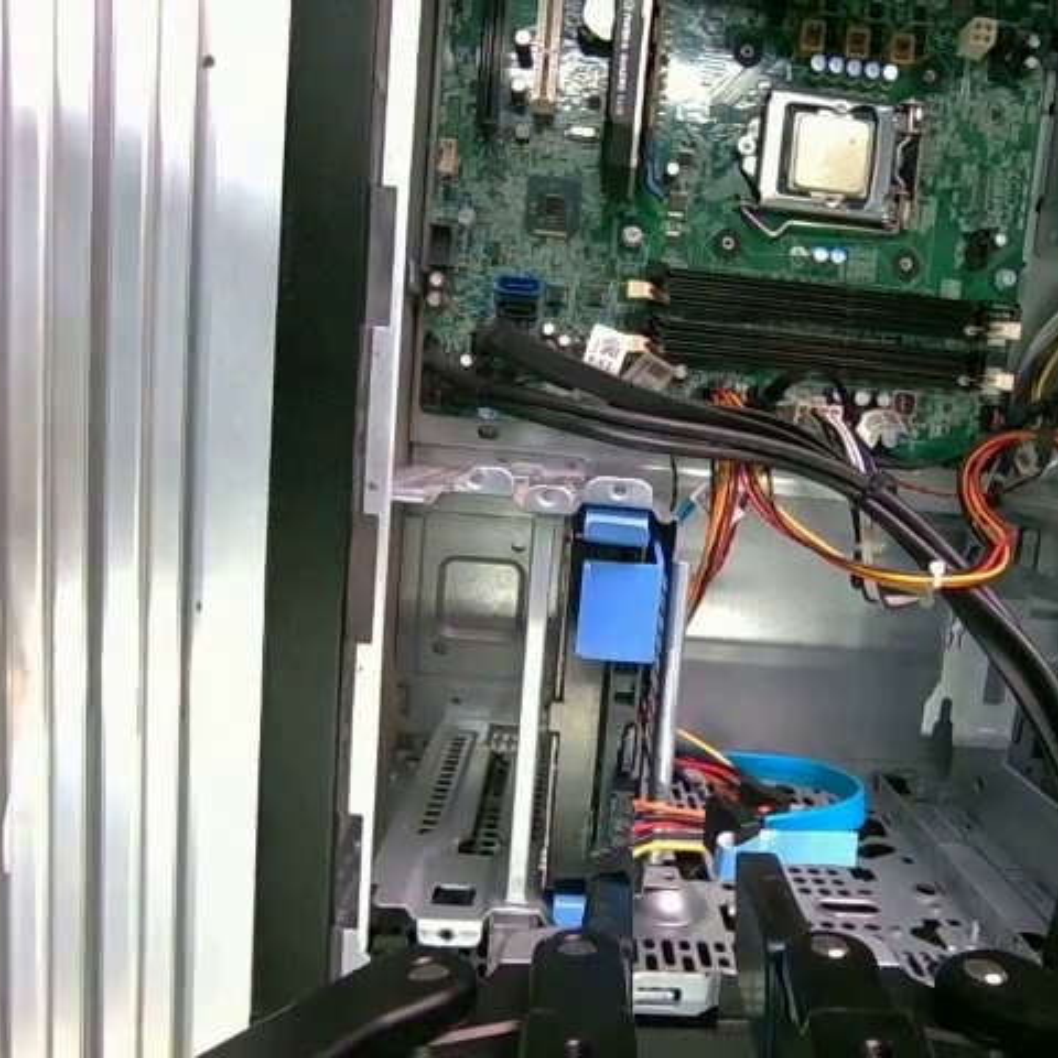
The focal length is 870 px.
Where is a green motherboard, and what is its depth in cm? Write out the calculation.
Position in the image: (803, 153)
Endpoints: (431, 199), (1025, 232)
Span in pixels = sqrt((1025 - 431)^2 + (232 - 199)^2) = 595 px
Actual span ≈ 24.6 cm
Depth = focal length * actual span / span in pixels = 870 * 24.6 / 595 = 36.0 cm
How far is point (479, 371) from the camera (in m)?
0.345
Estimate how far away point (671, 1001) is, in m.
0.231
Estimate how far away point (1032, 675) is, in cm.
28.2
